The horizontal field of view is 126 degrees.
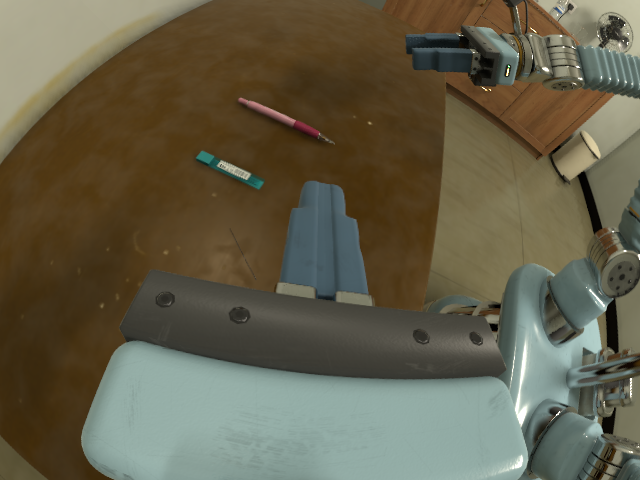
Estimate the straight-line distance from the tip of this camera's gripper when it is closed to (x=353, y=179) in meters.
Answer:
0.214

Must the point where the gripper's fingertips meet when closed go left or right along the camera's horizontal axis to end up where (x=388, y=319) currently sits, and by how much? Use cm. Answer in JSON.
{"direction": "right", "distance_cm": 1.8}

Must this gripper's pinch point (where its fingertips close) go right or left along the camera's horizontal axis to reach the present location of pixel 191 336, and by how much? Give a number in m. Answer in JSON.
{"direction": "left", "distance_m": 0.025}

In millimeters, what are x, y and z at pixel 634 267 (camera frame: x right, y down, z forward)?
(590, 52, 310)

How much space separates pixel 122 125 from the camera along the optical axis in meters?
0.294

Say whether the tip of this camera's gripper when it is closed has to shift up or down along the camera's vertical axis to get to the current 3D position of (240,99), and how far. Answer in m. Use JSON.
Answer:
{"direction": "up", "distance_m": 0.172}

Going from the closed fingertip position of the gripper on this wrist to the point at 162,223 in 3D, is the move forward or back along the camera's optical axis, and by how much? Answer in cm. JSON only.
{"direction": "forward", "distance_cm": 11.1}

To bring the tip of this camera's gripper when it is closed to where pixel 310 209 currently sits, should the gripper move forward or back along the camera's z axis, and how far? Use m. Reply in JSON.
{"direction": "back", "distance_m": 0.034}

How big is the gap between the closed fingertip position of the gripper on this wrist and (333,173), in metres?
0.208

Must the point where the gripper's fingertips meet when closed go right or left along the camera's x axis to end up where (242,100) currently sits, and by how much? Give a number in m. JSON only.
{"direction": "left", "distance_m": 0.104}

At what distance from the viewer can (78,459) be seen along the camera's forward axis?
0.143 m

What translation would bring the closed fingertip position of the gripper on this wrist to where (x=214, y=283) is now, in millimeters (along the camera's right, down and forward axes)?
(-24, 28, -87)

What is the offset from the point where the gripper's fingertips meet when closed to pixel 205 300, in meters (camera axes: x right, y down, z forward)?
(-0.025, 0.032, -0.091)

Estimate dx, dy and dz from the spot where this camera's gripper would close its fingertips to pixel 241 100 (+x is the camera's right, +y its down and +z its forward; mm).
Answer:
(-105, -171, 199)

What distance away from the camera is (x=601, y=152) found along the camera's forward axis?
1515 millimetres

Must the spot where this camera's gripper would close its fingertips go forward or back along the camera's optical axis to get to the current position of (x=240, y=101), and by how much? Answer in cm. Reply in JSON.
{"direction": "forward", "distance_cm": 20.0}

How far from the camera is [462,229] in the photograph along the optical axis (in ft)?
3.347
